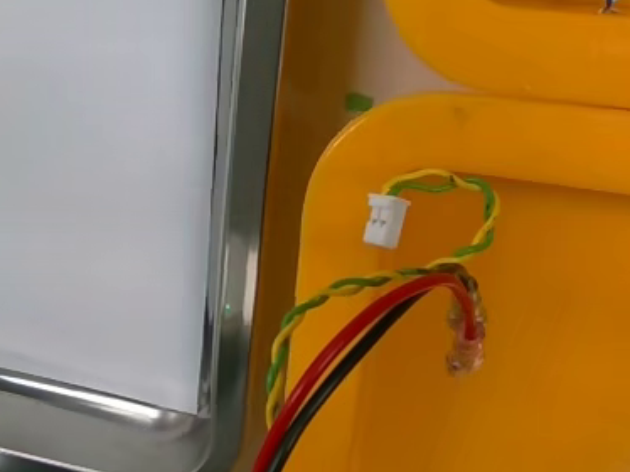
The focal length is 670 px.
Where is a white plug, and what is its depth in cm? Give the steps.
Pixel: (386, 219)
Edge pixels: (382, 247), (390, 197)
Size in the image = sqrt((390 - 382)**2 + (247 - 197)**2) = 51 px
Physical size ~ 1.0 cm
Depth = focal length * physical size / size in the image = 670 * 1.0 / 51 = 13.1 cm
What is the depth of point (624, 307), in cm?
19.5
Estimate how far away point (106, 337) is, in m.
0.24
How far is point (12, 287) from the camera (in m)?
0.24
